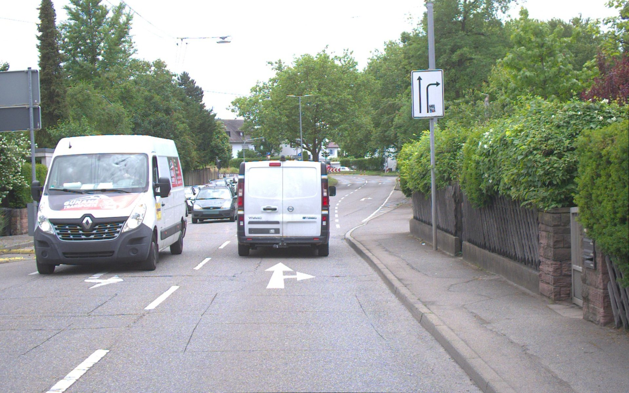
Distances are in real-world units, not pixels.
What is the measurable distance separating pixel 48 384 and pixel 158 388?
31.6 inches

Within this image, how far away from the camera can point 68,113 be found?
5558 cm

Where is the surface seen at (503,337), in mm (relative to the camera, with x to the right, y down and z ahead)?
(1672, 1264, 9839)

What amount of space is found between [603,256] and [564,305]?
195 centimetres

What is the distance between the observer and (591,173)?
998cm

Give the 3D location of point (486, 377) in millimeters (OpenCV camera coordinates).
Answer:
(1249, 1321, 8087)

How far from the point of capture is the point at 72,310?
13.1 m

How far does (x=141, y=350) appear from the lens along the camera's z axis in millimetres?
9897

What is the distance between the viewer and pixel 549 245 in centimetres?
1260

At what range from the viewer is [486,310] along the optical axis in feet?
39.2

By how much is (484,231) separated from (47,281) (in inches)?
265

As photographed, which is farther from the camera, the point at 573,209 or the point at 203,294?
the point at 203,294

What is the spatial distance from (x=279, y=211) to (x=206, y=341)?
1115cm

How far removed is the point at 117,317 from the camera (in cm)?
1237

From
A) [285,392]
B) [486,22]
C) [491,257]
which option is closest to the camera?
[285,392]

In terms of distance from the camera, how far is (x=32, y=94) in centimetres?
2560

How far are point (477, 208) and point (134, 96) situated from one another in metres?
48.5

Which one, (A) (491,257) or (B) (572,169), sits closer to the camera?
(B) (572,169)

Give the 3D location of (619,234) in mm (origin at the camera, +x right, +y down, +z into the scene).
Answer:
(2446, 333, 8960)

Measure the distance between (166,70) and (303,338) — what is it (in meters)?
63.8

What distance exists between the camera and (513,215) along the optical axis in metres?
15.1

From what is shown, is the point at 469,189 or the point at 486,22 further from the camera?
the point at 486,22

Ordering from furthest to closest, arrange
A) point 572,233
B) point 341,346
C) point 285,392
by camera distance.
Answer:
1. point 572,233
2. point 341,346
3. point 285,392
